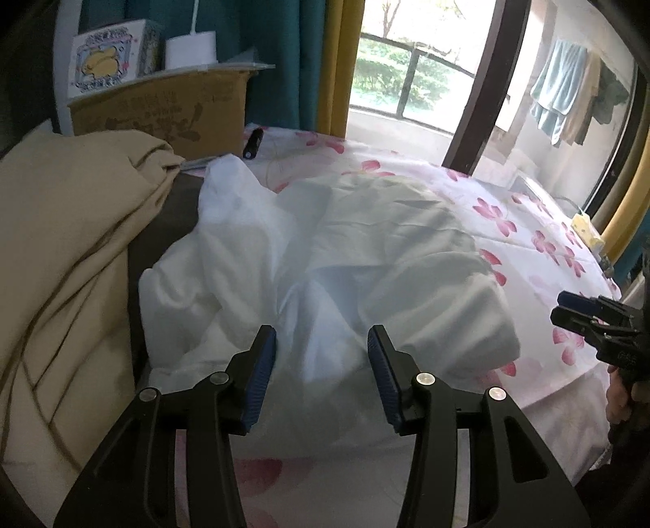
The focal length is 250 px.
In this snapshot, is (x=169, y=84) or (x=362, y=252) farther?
(x=169, y=84)

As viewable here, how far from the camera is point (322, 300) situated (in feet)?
0.397

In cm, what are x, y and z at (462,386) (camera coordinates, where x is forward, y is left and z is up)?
(15.5, -10.9, -9.2)

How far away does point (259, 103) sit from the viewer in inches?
14.15

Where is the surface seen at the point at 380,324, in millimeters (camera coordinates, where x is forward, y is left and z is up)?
(114, -28, -27)

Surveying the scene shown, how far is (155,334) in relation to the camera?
0.356 ft

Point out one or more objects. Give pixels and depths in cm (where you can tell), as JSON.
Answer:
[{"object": "beige quilt", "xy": [69, 252]}, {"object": "cardboard box", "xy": [163, 110], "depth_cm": 21.4}, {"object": "large white garment", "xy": [325, 252], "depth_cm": 14.1}, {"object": "flowered bed sheet", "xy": [528, 228], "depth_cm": 36.7}]

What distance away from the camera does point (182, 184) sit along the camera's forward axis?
17.2 cm

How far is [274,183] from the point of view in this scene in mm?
284

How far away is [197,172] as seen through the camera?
270 mm

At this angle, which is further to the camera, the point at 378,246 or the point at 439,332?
the point at 378,246

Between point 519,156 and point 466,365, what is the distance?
2.497 metres

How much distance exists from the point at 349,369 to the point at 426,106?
214.2cm

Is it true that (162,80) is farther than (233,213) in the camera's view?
Yes

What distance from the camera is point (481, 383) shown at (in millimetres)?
158

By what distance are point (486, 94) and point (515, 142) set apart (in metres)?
1.902

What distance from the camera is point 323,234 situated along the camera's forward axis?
151 mm

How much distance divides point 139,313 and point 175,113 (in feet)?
0.827
